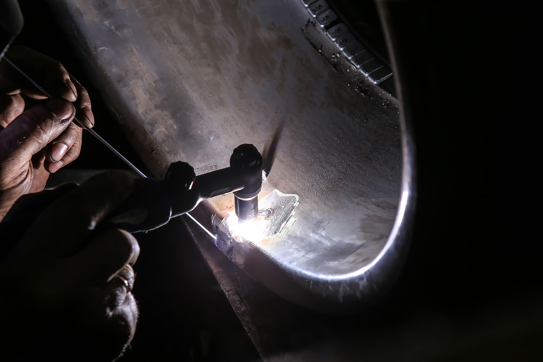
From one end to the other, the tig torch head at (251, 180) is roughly 7 cm.
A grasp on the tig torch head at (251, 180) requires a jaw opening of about 3 cm.
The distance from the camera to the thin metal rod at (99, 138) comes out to 39 cm.
